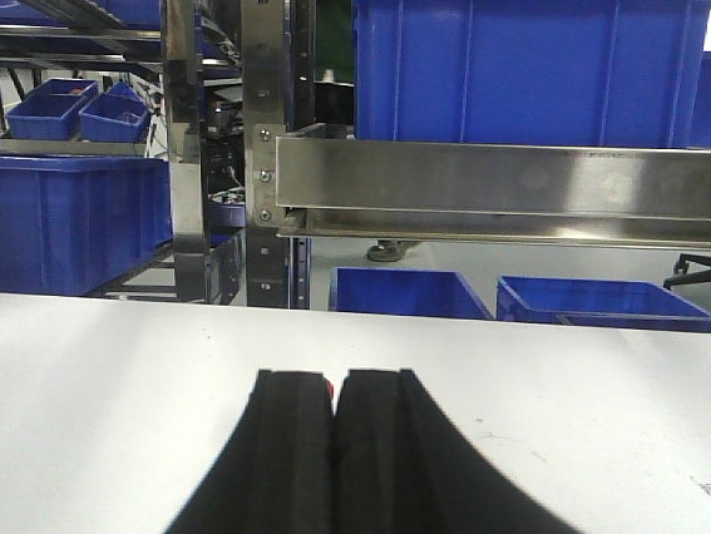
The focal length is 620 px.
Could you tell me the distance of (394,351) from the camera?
57.0cm

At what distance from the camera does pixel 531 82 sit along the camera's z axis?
61.3 centimetres

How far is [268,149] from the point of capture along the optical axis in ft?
2.408

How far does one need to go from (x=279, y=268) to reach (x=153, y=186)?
364 millimetres

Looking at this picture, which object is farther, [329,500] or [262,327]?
[262,327]

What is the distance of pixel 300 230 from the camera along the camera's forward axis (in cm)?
64.5

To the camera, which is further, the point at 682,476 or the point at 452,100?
the point at 452,100

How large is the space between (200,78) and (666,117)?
0.496 m

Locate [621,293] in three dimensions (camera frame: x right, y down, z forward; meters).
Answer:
(0.687, 0.069, 1.637)

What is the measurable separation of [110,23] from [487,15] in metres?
0.633

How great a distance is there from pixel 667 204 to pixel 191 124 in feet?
1.691

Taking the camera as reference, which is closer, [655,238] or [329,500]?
[329,500]

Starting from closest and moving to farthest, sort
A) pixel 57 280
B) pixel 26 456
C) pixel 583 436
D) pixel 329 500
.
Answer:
pixel 329 500, pixel 26 456, pixel 583 436, pixel 57 280

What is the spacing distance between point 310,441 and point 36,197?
2.451 feet

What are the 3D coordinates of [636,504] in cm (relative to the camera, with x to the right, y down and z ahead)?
(17.6, 14.9, 40.1)

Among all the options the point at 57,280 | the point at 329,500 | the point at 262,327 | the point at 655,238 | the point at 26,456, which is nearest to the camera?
the point at 329,500

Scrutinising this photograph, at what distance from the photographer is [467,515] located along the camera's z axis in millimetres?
73

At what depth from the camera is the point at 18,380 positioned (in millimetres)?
500

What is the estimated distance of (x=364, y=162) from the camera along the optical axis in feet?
2.023

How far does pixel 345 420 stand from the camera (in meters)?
0.100

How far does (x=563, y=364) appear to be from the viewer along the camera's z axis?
0.563m

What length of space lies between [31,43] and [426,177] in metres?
0.873

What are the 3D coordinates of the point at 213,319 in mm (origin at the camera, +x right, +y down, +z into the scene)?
(-141, 52, 614)
